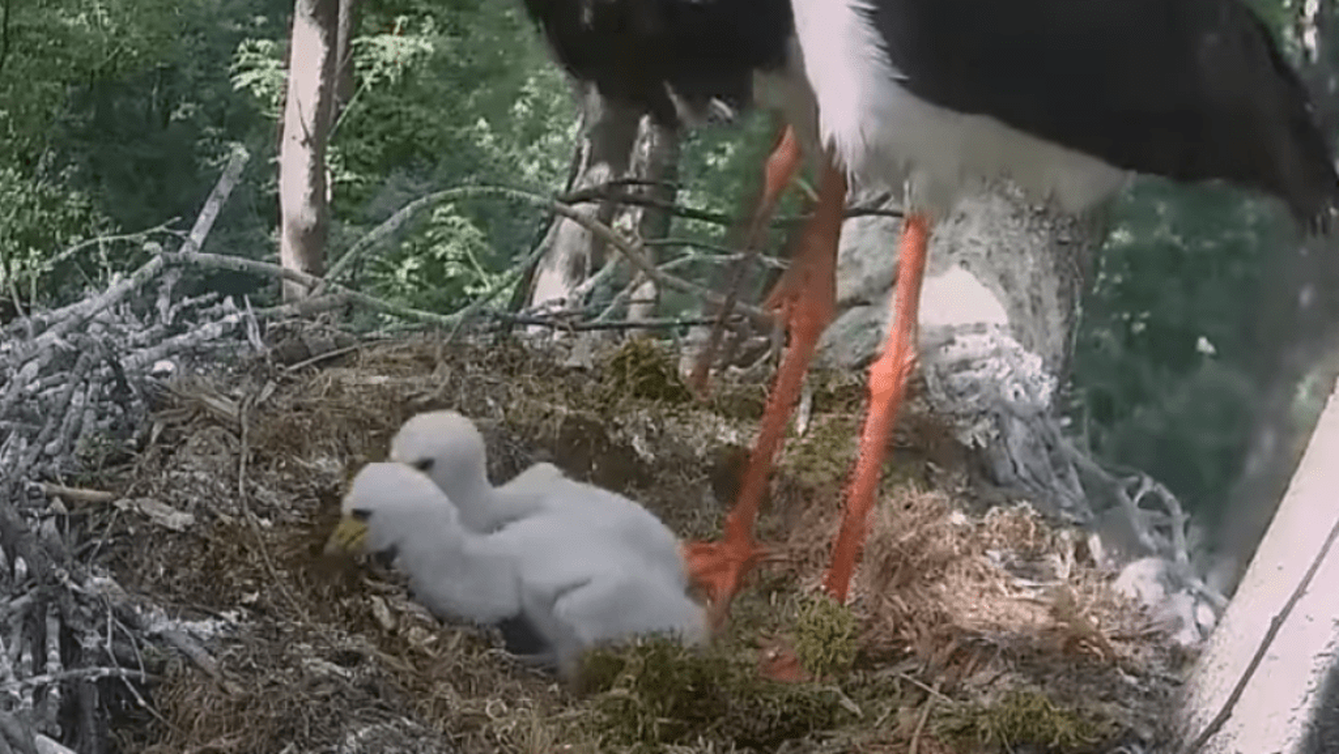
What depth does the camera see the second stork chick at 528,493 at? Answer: The second stork chick at 528,493 sits about 2.25 metres away.
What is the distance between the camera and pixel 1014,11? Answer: Roughly 1.99 metres.
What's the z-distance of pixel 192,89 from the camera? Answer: Its depth is about 2.15 metres.
